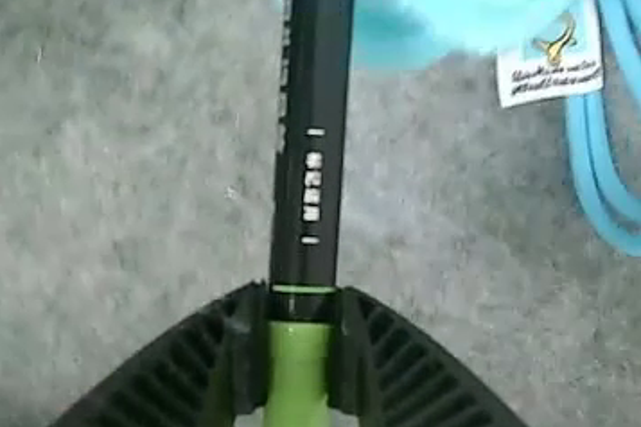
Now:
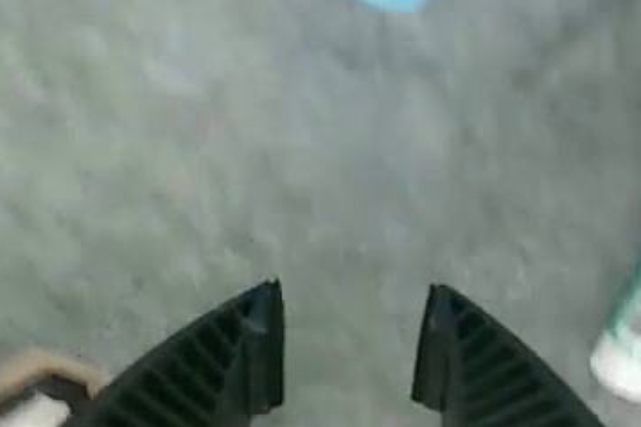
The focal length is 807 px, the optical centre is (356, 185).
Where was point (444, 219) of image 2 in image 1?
[553, 412]
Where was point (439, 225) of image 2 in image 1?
[547, 416]
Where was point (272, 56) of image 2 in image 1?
[454, 223]
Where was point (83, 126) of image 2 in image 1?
[261, 236]
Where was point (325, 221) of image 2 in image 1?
hidden
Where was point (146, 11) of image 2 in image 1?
[359, 152]
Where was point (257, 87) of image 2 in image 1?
[431, 246]
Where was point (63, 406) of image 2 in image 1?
out of view
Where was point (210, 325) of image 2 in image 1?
on the gripper
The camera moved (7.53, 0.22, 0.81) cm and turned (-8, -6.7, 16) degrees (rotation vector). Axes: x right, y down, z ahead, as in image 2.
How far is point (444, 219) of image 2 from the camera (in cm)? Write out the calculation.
Same point in image 1: (553, 412)
Lens distortion: small
Without the rotation = (553, 412) rotated by (8, 6.7, -16) degrees = (690, 226)
Parallax in x = 690 − 444 = 246 px
Pixels from centre = 690 − 356 = 334 px
Depth = (focal length × move right − pixels from centre × move ahead) ÷ parallax = (807 × 7.53 − 334 × 0.81) ÷ 246 = (6076.71 − 270.54) ÷ 246 = 5806.17 ÷ 246 = 23.6 cm
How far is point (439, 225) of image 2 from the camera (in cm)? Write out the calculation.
Same point in image 1: (547, 416)
Lens distortion: small
Without the rotation = (547, 416) rotated by (8, 6.7, -16) degrees = (685, 231)
Parallax in x = 685 − 439 = 246 px
Pixels from centre = 685 − 356 = 329 px
Depth = (focal length × move right − pixels from centre × move ahead) ÷ parallax = (807 × 7.53 − 329 × 0.81) ÷ 246 = (6076.71 − 266.49) ÷ 246 = 5810.22 ÷ 246 = 23.6 cm
